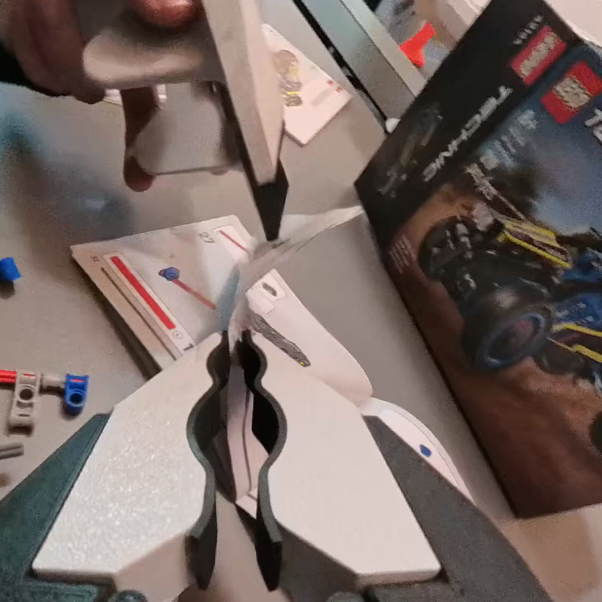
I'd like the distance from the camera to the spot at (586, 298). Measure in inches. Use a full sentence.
The range from the camera to the spot at (586, 298) is 9 inches.

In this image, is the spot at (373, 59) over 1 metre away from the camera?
nope

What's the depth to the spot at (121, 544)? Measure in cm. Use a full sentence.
In camera coordinates, the spot at (121, 544) has a depth of 6 centimetres.

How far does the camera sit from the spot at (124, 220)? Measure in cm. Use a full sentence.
The depth of the spot at (124, 220) is 22 centimetres.

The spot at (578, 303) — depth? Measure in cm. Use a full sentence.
The range from the camera to the spot at (578, 303) is 23 centimetres.

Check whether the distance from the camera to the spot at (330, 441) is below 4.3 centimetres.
nope

